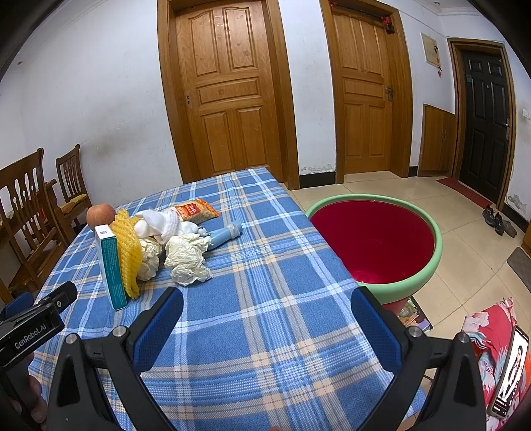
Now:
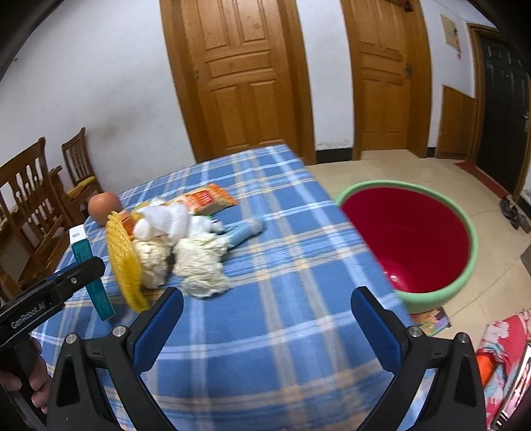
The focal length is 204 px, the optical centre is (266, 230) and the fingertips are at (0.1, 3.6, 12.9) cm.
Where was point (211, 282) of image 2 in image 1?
[195, 270]
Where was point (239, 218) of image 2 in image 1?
[221, 226]
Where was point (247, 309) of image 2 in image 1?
[224, 293]
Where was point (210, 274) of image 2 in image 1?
[194, 262]
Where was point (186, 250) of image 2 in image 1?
[175, 244]
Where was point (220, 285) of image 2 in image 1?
[202, 273]
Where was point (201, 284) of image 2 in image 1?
[187, 272]
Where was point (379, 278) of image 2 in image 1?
[338, 268]
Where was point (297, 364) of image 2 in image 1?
[264, 334]
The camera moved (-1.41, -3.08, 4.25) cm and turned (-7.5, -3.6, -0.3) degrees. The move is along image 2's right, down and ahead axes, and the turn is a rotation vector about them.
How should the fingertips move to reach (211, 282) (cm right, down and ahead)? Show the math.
Same point in image 1: (195, 270)
Lens distortion: small
Without the rotation = (195, 270) rotated by (7.5, 3.6, 0.3) degrees = (210, 242)
Shift in y = 242 - 282 = -40 px
Pixels from centre = 242 - 230 = 12 px
Depth = (focal length · move down - pixels from centre · move ahead) / shift = (204 · (-3.08) - 12 · 4.25) / (-40) = (-628.32 - 51) / (-40) = -679.32 / (-40) = 17.0 cm
Right of the camera ≈ -4.8 cm
Down from the camera ≈ 4.5 cm
Offset = (right, down, depth) - fingertips = (-4.8, 4.5, 17.0) - (0.1, 3.6, 12.9) = (-4.9, 0.9, 4.1) cm
Is that point where the fingertips would close? no
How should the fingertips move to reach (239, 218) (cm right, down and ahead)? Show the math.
Same point in image 1: (221, 226)
Lens distortion: small
Without the rotation = (221, 226) rotated by (7.5, 3.6, 0.3) degrees = (234, 199)
Shift in y = 199 - 218 = -19 px
Pixels from centre = 199 - 230 = -31 px
Depth = (focal length · move down - pixels from centre · move ahead) / shift = (204 · (-3.08) - (-31) · 4.25) / (-19) = (-628.32 - (-131.75)) / (-19) = -496.57 / (-19) = 26.1 cm
Right of the camera = (x - centre x) · depth / focal length = (239 - 266) · 26.1 / 204 = -3.5 cm
Down from the camera = (y - centre y) · depth / focal length = (218 - 230) · 26.1 / 204 = -1.5 cm
Offset = (right, down, depth) - fingertips = (-3.5, -1.5, 26.1) - (0.1, 3.6, 12.9) = (-3.6, -5.1, 13.2) cm
Is that point where the fingertips would close? no
